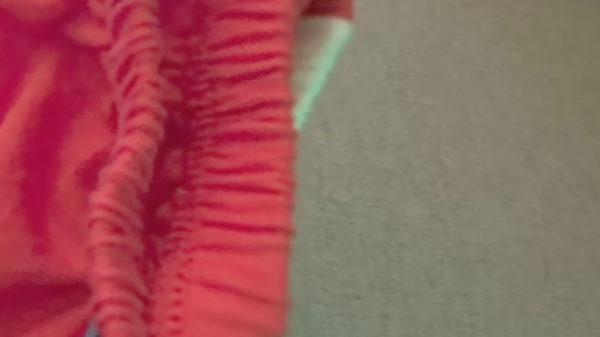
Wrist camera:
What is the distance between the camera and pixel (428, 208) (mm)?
Approx. 220 mm
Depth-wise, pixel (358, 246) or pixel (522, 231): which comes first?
Pixel (358, 246)
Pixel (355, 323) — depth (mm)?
Approx. 181 mm
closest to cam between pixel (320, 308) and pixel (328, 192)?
Pixel (320, 308)
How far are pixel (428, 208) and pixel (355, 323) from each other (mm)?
Approx. 58 mm
